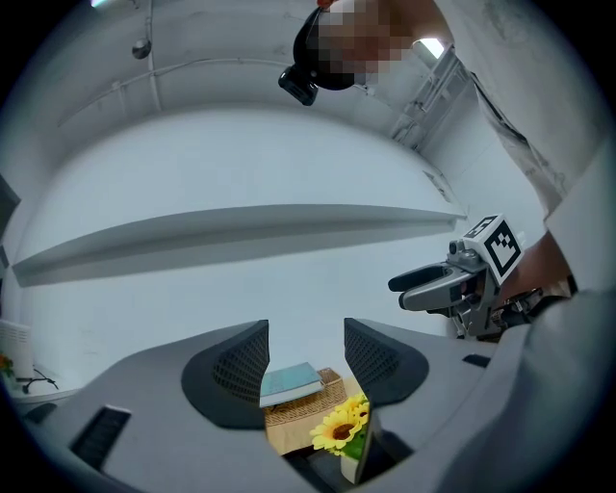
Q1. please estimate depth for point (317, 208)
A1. 24 inches

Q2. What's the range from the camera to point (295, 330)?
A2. 19 inches

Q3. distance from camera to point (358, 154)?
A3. 39 inches

